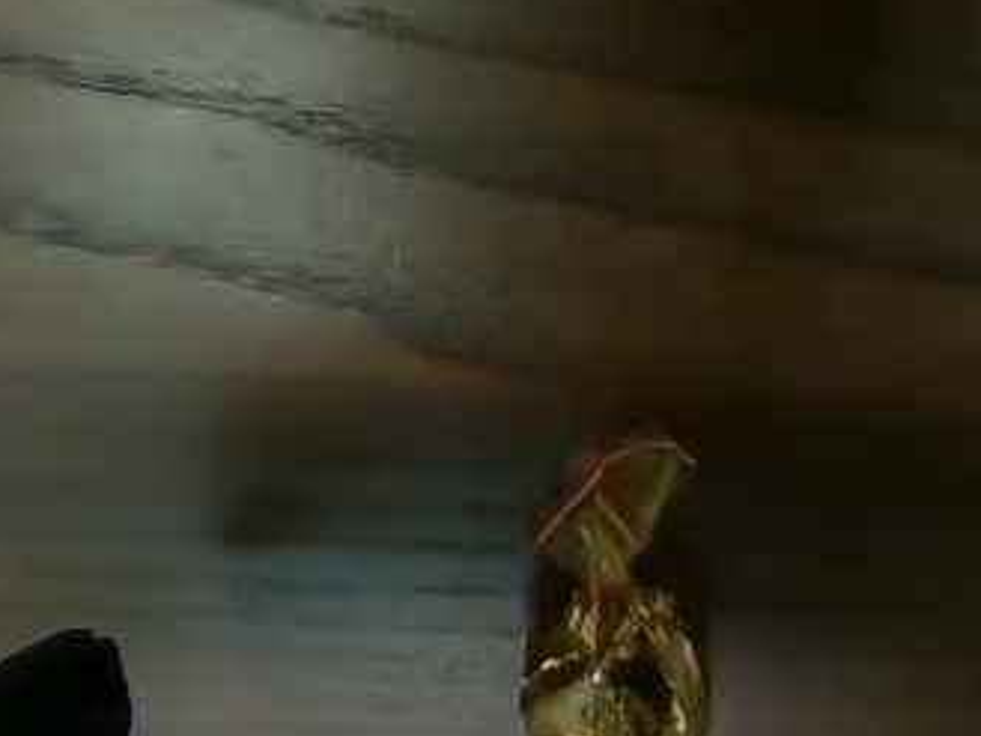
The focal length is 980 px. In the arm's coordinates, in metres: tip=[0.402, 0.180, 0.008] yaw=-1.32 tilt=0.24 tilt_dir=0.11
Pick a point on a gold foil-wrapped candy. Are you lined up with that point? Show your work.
Gold foil-wrapped candy: at (615, 701)
Going straight down, the gripper lands at: (600, 587)
Offset right in the image ≈ 0.001 m
Offset up in the image ≈ -0.011 m
Image right, in the arm's axes = (cos(yaw), sin(yaw)) = (cos(-1.32), sin(-1.32)) = (0.248, -0.969)
Image up, in the arm's axes = (-sin(yaw), cos(yaw)) = (0.969, 0.248)
Move = offset right × image right + offset up × image up = 0.001 × (0.248, -0.969) + (-0.011) × (0.969, 0.248) = (-0.010, -0.004) m
New position = tip + move = (0.402, 0.180) + (-0.010, -0.004) = (0.392, 0.176) m
Length of the move = √((-0.010)² + (-0.004)²) = 0.011 m
Lined up (within 0.02 m)? 0.011 < 0.02, so yes
